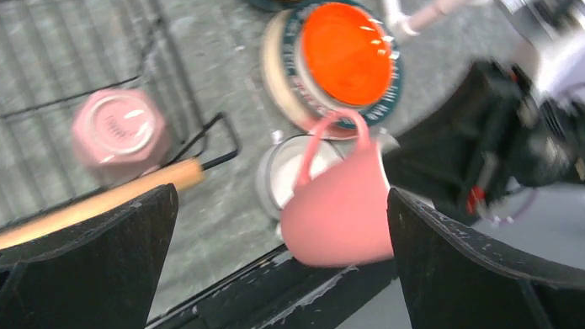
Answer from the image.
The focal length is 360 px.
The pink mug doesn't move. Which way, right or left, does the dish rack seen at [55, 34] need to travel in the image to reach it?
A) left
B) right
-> B
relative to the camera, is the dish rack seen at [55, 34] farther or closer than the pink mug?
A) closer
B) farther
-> B
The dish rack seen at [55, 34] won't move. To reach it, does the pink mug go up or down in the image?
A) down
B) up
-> B
